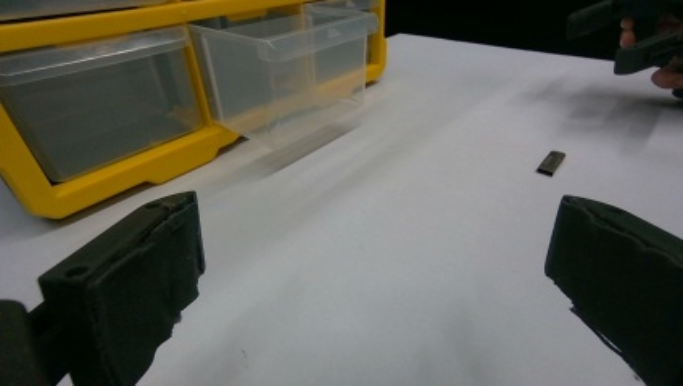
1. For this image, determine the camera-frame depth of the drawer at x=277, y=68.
about 231mm
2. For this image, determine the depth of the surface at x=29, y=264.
about 210mm
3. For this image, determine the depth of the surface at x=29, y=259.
about 213mm
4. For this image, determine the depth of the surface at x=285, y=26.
about 310mm
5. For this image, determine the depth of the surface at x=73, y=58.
about 209mm
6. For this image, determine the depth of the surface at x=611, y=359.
about 153mm
